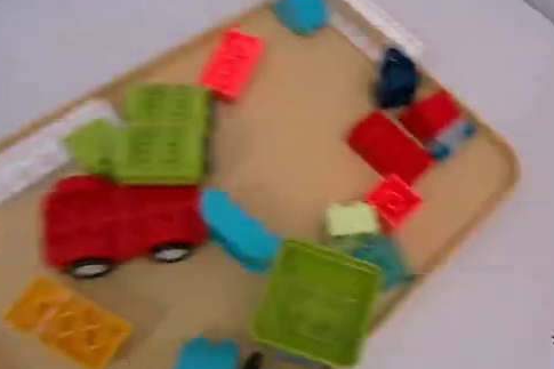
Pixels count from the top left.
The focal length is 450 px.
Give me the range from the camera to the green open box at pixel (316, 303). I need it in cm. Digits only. 27.7
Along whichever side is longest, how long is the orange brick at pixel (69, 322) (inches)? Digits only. 2.5
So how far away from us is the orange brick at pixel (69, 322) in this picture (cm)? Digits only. 25.2
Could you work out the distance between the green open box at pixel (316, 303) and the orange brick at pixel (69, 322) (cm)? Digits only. 14.3
